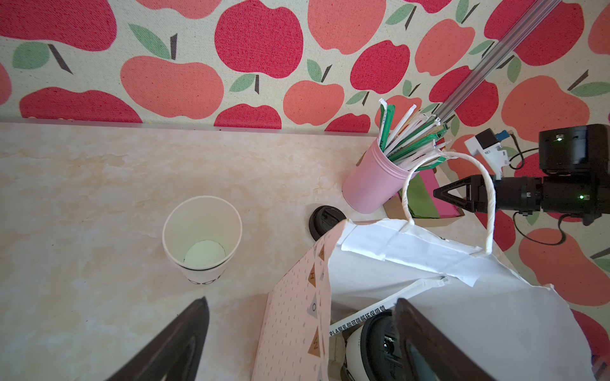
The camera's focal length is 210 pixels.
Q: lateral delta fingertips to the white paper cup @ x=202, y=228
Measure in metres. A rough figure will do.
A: left by 0.15 metres
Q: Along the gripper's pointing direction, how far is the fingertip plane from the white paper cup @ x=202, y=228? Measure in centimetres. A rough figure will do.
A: 20 centimetres
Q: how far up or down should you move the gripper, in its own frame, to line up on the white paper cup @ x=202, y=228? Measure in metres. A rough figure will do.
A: down by 0.11 metres
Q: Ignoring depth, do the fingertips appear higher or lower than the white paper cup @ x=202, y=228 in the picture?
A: lower
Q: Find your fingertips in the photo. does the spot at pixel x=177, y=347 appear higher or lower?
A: lower
